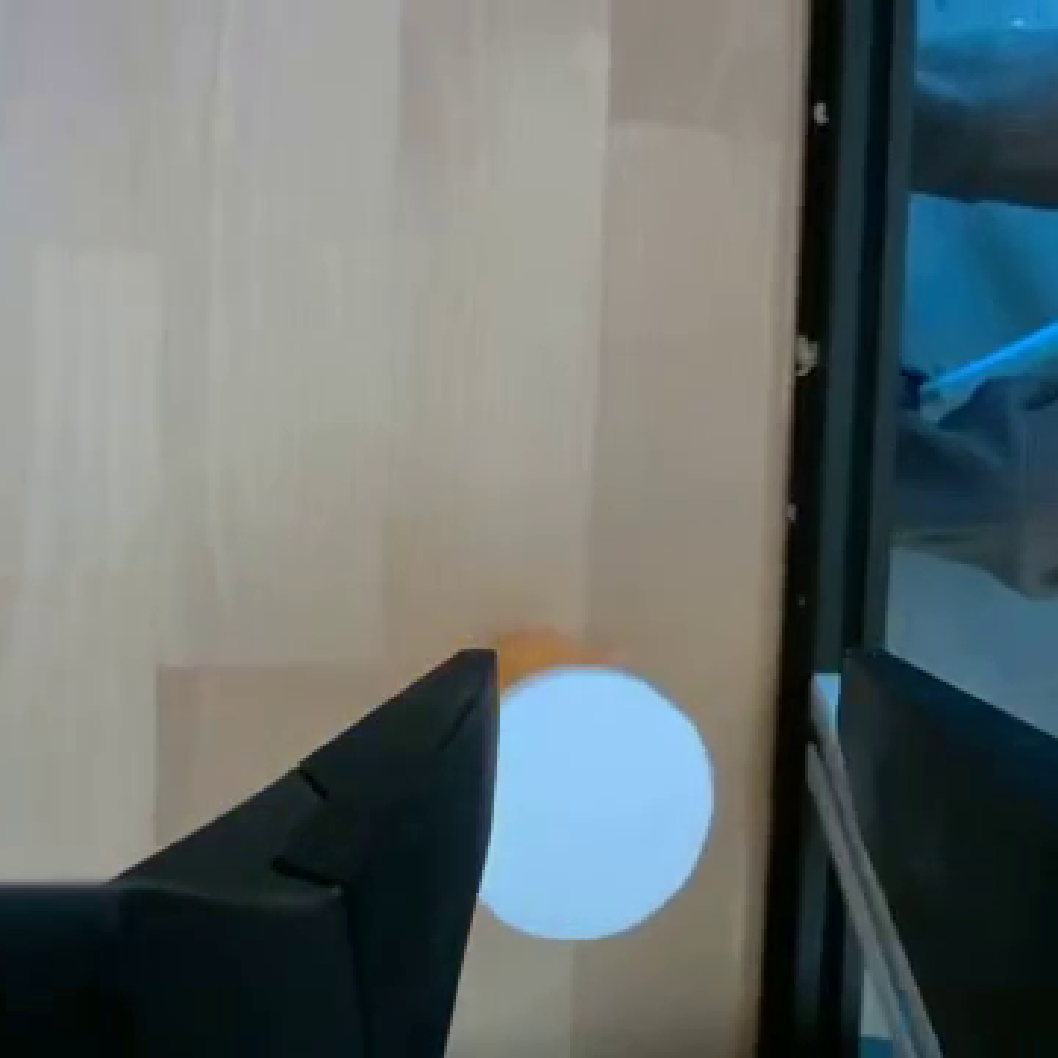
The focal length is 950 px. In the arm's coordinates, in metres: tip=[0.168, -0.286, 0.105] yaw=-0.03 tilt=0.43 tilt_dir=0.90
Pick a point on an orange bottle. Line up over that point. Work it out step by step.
Orange bottle: pixel (586, 800)
Spot straight below the gripper: (569, 655)
Offset right in the picture ≈ 0.003 m
Offset up in the picture ≈ -0.023 m
Picture right, in the arm's axes = (cos(yaw), sin(yaw)) = (cos(-0.03), sin(-0.03)) = (1.000, -0.030)
Picture up, in the arm's axes = (-sin(yaw), cos(yaw)) = (0.030, 1.000)
Move = offset right * picture right + offset up * picture up = 0.003 * (1.000, -0.030) + (-0.023) * (0.030, 1.000) = (0.002, -0.023) m
New position = tip + move = (0.168, -0.286) + (0.002, -0.023) = (0.170, -0.309) m
Distance to move = sqrt(0.002^2 + (-0.023)^2) = 0.023 m
Lined up already (within 0.02 m)? 0.023 >= 0.02, so no
